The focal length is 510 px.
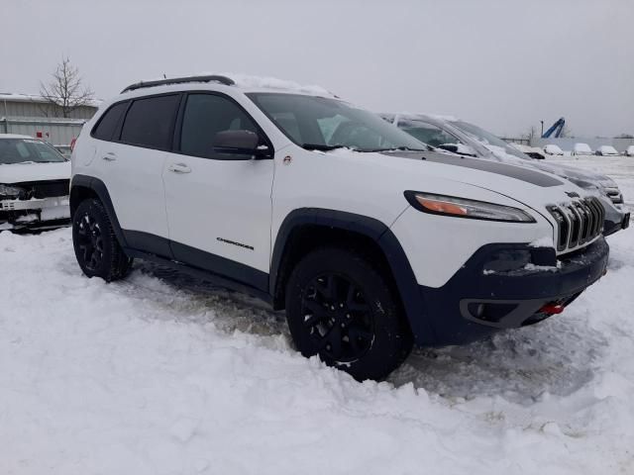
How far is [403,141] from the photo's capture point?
3.81 m

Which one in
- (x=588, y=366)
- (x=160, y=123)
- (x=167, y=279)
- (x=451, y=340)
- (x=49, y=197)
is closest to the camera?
(x=451, y=340)

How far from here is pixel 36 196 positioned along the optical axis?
662cm

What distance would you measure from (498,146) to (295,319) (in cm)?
479

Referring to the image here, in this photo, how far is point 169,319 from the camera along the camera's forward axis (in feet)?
12.6

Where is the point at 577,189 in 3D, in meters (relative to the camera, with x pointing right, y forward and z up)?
(1.59, 3.11, 0.29)

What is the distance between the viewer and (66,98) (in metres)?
27.1

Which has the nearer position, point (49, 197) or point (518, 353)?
point (518, 353)

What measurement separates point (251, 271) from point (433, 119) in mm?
4401

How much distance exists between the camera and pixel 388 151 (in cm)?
332

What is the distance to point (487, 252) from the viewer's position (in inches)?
95.7

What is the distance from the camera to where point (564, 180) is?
316 cm

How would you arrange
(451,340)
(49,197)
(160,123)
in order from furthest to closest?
(49,197), (160,123), (451,340)

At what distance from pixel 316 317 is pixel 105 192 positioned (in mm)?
2582

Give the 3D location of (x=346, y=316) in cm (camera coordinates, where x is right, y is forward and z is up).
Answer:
(17, 289, -45)

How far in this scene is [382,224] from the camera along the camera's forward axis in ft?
8.69

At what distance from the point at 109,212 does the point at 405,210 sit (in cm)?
304

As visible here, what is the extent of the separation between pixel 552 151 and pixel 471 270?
123 ft

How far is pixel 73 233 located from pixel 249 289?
255 cm

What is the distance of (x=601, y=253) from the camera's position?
294cm

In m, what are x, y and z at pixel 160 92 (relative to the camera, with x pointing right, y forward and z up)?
(-1.32, 4.29, 1.23)

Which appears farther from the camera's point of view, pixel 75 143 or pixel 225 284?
pixel 75 143

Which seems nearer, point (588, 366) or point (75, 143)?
point (588, 366)
